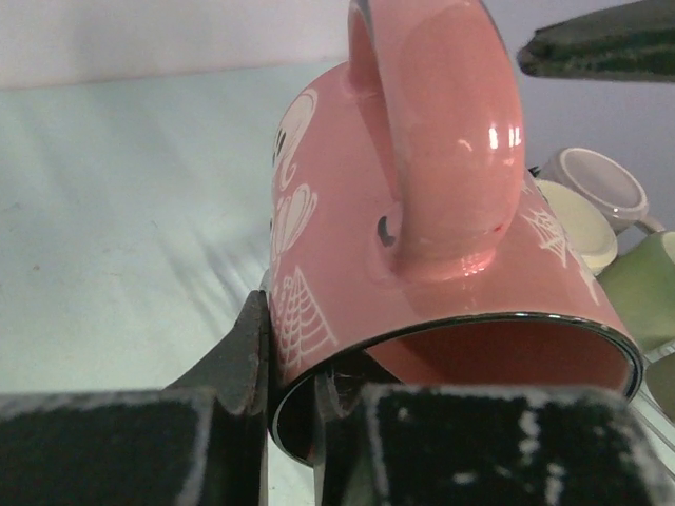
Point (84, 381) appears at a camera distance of 302mm.
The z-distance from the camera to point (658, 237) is 413mm.
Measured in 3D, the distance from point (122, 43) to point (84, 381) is 397mm.
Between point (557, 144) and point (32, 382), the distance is 657mm.
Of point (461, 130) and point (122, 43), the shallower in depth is point (461, 130).
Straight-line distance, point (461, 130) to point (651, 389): 455mm.
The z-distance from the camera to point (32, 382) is 290mm.
